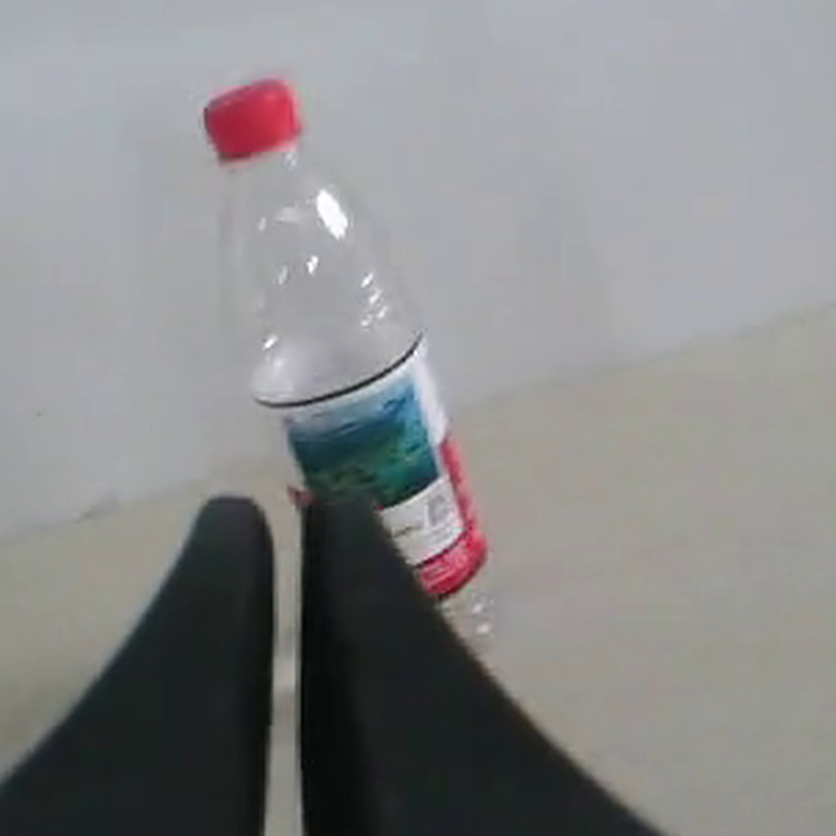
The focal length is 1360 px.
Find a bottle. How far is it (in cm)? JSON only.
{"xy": [315, 296], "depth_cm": 47.2}
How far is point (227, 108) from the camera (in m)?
0.456
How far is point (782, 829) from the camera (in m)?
0.390
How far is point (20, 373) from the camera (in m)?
0.713
